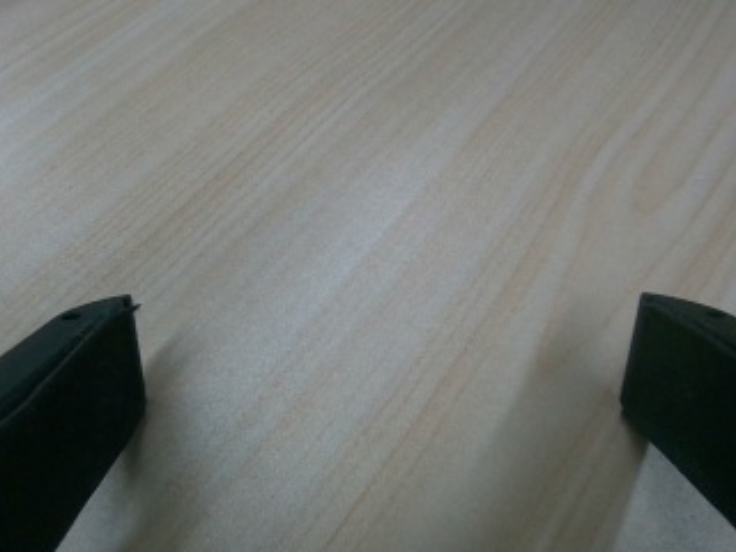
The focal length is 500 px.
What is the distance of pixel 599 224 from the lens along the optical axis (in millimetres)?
121

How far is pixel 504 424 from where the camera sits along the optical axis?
98 mm

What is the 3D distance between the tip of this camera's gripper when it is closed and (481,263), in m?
0.024

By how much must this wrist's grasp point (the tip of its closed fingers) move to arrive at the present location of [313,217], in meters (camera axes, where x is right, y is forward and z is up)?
(-0.017, 0.004, 0.021)

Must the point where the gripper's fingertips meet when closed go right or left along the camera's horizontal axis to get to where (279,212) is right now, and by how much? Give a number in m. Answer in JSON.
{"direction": "left", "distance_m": 0.025}

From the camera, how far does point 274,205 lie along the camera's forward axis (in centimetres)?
11.8

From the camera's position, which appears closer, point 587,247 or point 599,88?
point 587,247

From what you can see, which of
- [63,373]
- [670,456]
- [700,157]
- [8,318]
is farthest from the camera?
[700,157]

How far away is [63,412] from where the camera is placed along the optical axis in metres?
0.059

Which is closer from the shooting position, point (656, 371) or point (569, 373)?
point (656, 371)

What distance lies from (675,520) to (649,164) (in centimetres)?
8.3

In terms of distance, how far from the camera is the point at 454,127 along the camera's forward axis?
0.132 meters

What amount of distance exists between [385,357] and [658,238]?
0.235 feet

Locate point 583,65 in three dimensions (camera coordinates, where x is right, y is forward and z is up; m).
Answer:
(0.061, 0.146, 0.060)

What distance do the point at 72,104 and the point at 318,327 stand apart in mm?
93

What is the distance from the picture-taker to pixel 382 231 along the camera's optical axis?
0.383 ft

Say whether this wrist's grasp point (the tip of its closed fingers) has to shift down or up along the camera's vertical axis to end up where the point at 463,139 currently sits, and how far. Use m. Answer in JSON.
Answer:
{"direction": "up", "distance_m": 0.043}

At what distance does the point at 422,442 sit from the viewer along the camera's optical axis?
96 millimetres

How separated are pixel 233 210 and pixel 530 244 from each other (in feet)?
0.229

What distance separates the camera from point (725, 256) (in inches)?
4.67

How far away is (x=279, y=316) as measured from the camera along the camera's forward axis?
106 millimetres

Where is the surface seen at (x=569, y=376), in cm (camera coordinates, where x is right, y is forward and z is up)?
(4.1, 10.3, -2.0)

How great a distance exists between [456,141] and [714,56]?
8.6 centimetres

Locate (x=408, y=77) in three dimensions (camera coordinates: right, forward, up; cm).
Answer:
(1.1, 14.0, 5.6)

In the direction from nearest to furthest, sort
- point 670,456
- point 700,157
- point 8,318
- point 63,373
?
point 63,373, point 670,456, point 8,318, point 700,157

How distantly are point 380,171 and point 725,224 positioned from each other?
0.274 feet

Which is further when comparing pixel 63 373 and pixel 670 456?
pixel 670 456
